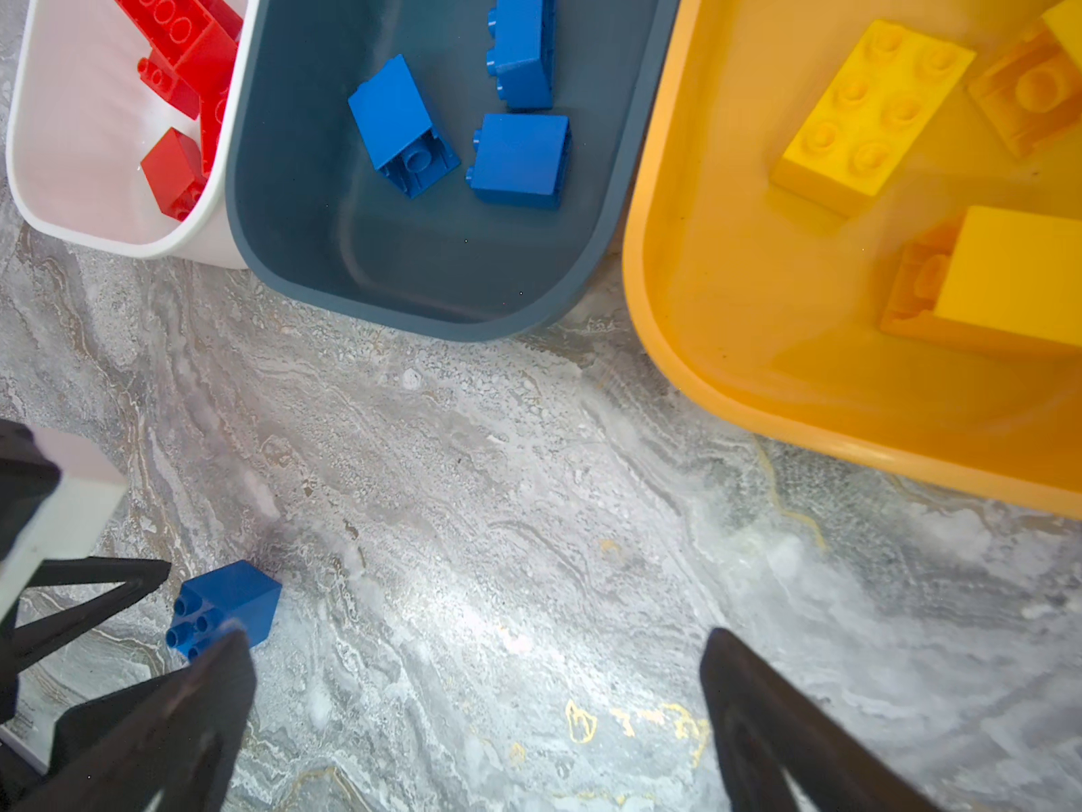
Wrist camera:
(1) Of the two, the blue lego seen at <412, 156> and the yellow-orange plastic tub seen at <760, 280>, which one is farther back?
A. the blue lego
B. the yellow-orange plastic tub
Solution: A
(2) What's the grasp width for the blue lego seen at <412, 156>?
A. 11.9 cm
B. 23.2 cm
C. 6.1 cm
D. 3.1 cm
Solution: D
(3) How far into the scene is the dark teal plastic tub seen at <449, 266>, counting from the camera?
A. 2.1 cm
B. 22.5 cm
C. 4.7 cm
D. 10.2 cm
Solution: B
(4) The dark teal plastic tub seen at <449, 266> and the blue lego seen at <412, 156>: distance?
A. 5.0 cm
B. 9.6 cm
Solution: A
